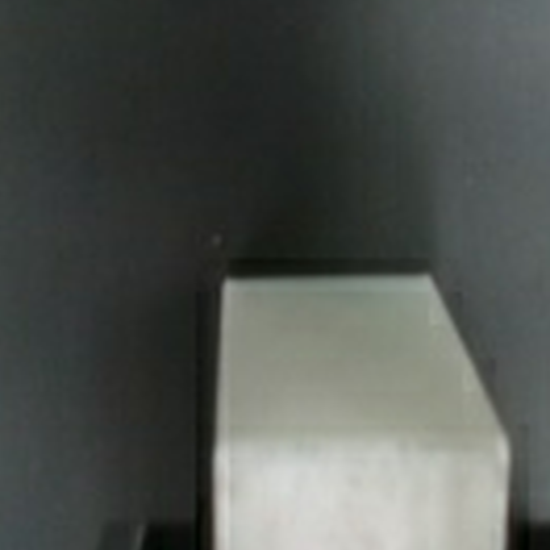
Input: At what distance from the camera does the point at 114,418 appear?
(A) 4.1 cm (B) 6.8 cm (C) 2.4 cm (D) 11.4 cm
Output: (D) 11.4 cm
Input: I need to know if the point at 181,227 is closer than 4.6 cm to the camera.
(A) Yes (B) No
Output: (B) No
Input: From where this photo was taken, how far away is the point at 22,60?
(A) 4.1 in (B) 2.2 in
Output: (A) 4.1 in
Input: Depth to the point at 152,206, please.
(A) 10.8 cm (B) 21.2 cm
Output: (A) 10.8 cm
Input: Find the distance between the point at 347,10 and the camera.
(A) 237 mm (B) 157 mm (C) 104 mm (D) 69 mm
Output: (C) 104 mm
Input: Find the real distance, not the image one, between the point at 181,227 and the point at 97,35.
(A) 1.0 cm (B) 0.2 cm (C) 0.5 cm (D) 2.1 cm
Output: (D) 2.1 cm
